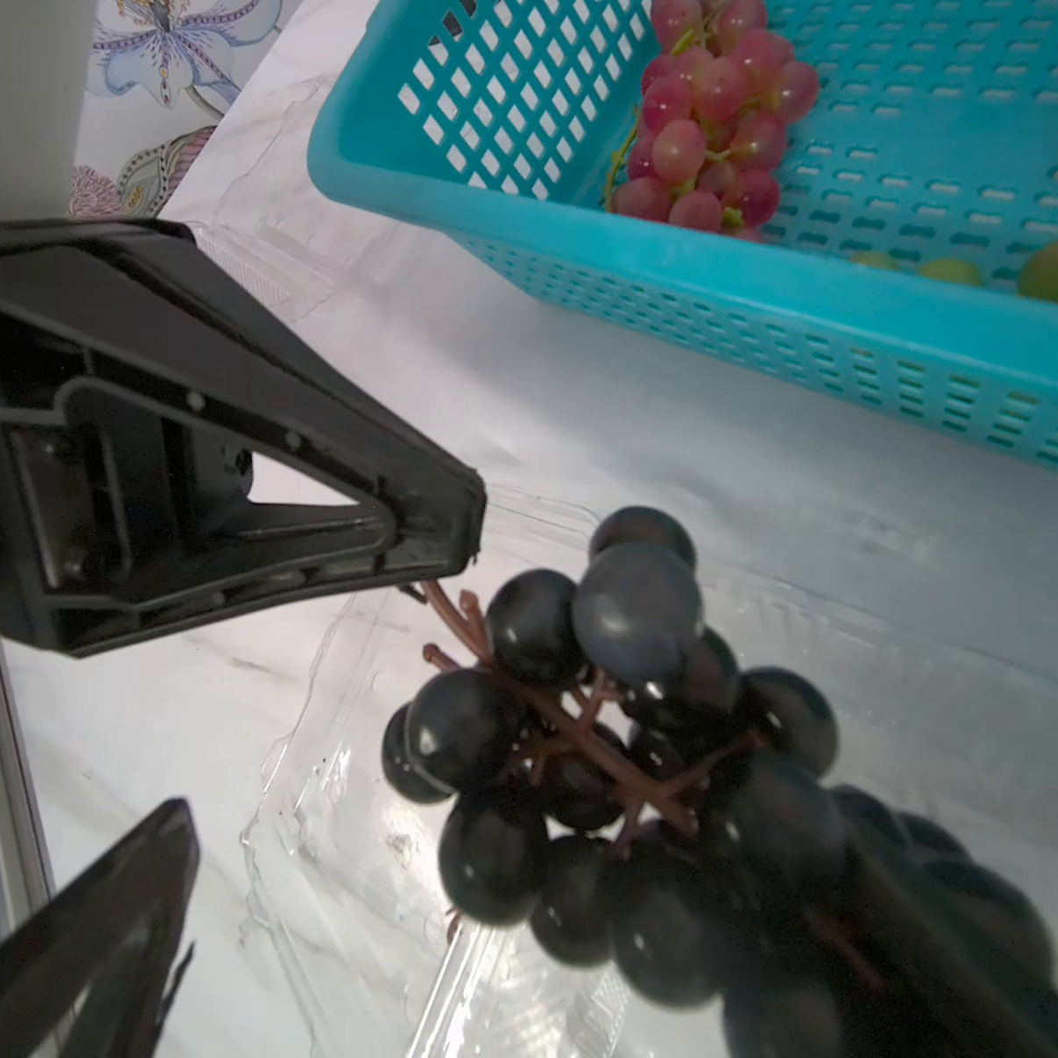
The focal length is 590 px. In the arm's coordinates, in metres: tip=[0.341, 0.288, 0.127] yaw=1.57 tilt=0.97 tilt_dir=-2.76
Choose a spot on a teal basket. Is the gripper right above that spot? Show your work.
Teal basket: at (480, 112)
Spot straight below the gripper: (491, 847)
Gap right in the image ≈ -0.035 m
Gap up in the image ≈ 0.256 m
Image right, in the arm's axes = (cos(yaw), sin(yaw)) = (cos(1.57), sin(1.57)) = (0.001, 1.000)
Image up, in the arm's axes = (-sin(yaw), cos(yaw)) = (-1.000, 0.001)
Move = gap right * image right + gap up * image up = -0.035 * (0.001, 1.000) + 0.256 * (-1.000, 0.001) = (-0.256, -0.035) m
Goal = tip + move = (0.341, 0.288) + (-0.256, -0.035) = (0.085, 0.253) m
Length of the move = sqrt((-0.256)^2 + (-0.035)^2) = 0.258 m
Lined up (within 0.02 m)? 0.258 >= 0.02, so no
